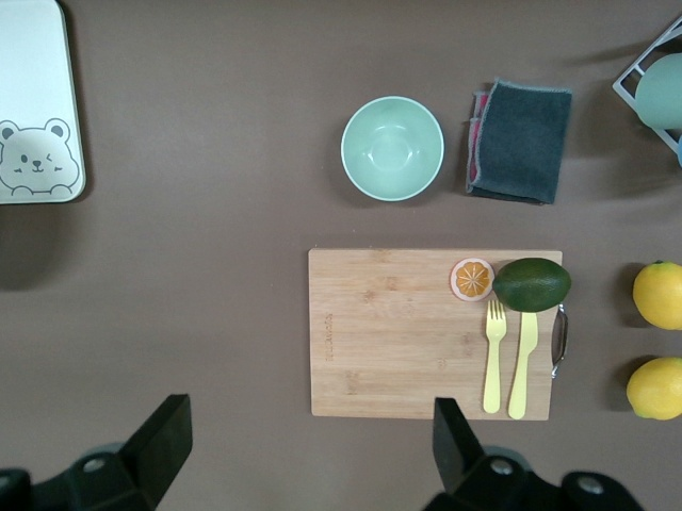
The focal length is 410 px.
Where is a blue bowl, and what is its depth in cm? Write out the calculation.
Location: (391, 143)
Edges: (392, 96), (392, 200)
Size in the image = 200 − 96 = 104 px
Real size ≈ 12.3 cm
Depth = focal length × real size ÷ size in the image = 410 × 12.3 ÷ 104 = 48.5 cm
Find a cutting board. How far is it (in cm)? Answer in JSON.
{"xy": [396, 343], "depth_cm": 56.5}
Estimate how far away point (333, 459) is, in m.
0.609
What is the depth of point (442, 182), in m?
0.541
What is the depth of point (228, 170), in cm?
55.6
